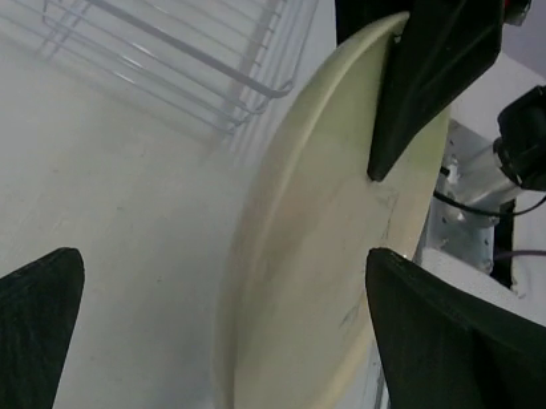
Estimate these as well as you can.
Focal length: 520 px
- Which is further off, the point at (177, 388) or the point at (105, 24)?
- The point at (105, 24), I'd say.
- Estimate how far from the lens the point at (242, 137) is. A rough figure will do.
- It's 54 centimeters away.
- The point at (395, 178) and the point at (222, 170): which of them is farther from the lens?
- I think the point at (222, 170).
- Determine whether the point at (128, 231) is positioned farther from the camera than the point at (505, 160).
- No.
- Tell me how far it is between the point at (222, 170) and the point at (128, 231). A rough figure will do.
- Roughly 12 centimeters.
